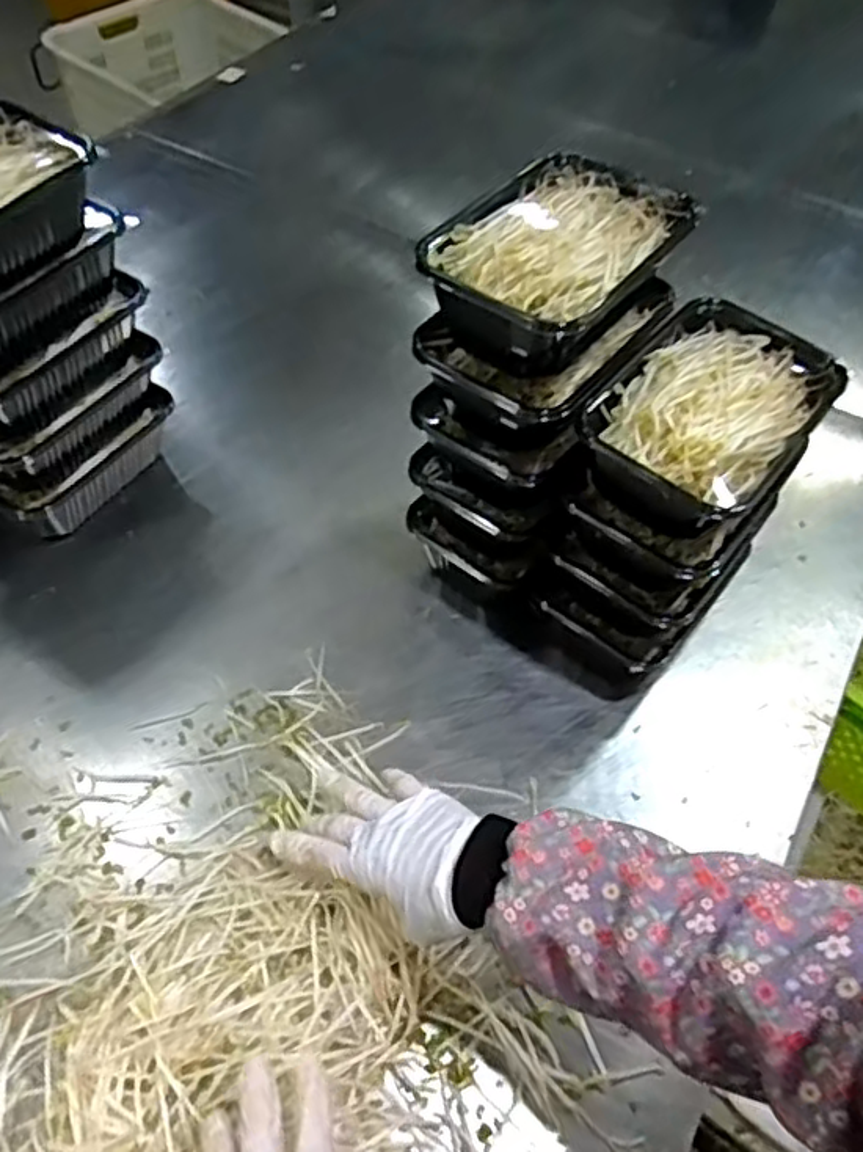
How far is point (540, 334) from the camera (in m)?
0.550
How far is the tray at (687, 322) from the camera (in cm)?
59.2
